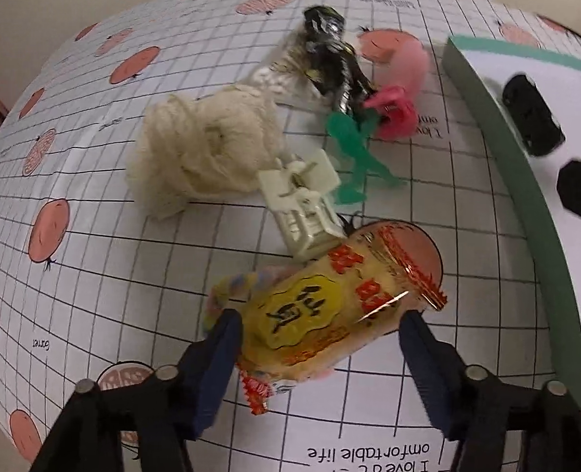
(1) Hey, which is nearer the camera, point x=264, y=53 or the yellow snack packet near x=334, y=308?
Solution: The yellow snack packet near x=334, y=308.
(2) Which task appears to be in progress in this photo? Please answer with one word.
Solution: Grasping
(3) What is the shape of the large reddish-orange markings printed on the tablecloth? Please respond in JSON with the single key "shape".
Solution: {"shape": "oval"}
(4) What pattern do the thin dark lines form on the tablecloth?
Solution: A grid with small dots or beads
